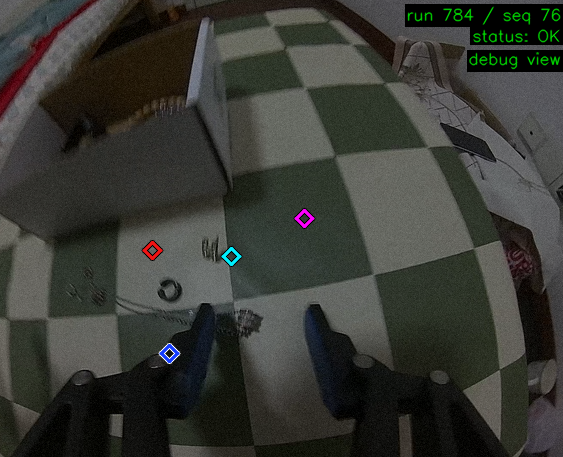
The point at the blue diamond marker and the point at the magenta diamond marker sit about 10.3 cm from each other.
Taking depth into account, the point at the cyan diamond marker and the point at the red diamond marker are 5.2 cm apart.
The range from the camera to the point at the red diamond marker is 14.9 cm.
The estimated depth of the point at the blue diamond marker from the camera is 7.5 cm.
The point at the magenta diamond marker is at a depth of 15.2 cm.
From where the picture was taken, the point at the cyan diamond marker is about 14.5 cm away.
